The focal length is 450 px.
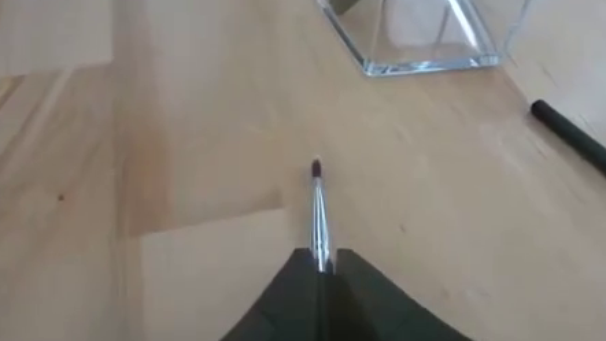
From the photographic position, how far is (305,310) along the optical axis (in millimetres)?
72

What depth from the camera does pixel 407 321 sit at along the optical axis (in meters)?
0.070

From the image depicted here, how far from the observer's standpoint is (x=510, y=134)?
0.491 ft

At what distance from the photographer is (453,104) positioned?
6.19 inches

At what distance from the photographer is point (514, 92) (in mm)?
162

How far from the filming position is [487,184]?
0.137 m

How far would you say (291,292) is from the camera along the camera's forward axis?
82mm

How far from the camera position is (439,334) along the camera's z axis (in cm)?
7.1

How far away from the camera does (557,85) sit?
0.542 ft
